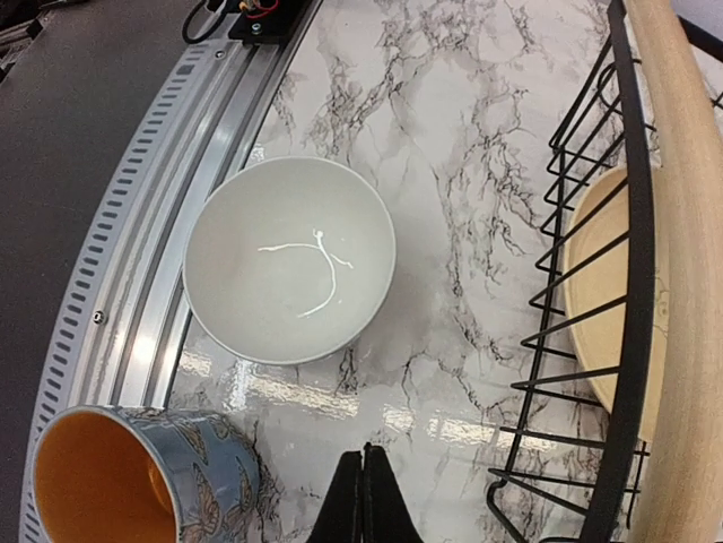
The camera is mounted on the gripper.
When listing objects in order starting from the image's left edge, does the patterned mug come before or after the gripper? before
Where should a robot be, left or right of the patterned mug, to push it away from the side edge of the picture it's nearest? left
